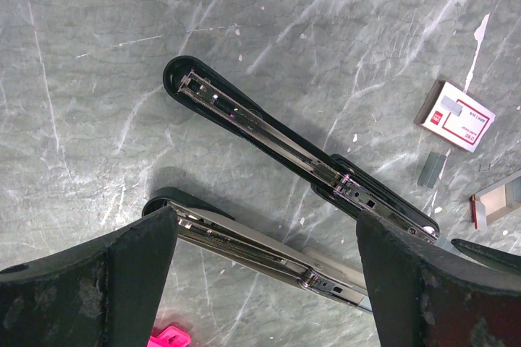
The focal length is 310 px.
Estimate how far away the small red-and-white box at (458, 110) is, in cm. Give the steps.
Physical size ~ 3.8 cm
Edge pixels: (444, 137), (467, 95)
Apparent size = sqrt((467 - 444)**2 + (137 - 95)**2) = 48 px
Distance = focal length * physical size / apparent size = 310 * 3.8 / 48 = 24.5 cm
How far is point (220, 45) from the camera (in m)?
0.20
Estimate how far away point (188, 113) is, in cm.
21.3
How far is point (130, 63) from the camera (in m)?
0.19
